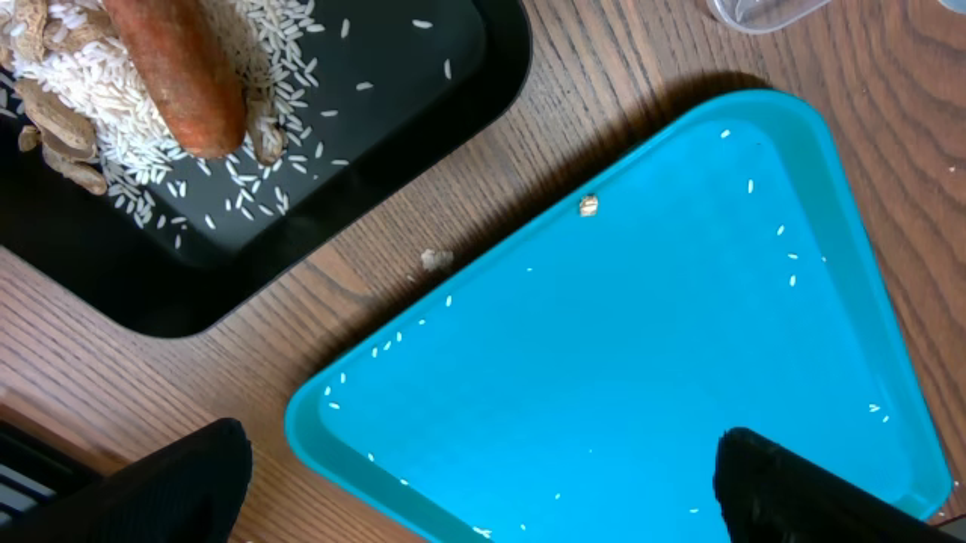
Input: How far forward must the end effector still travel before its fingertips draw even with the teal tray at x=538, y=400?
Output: Approximately 15.1 cm
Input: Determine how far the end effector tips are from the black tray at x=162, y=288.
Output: Approximately 17.6 cm
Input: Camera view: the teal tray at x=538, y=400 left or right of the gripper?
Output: Right
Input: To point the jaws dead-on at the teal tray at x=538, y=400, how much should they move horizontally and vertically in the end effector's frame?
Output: 3.1 cm right, then 11.8 cm down
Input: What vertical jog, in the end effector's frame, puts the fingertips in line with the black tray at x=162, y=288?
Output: 2.4 cm down
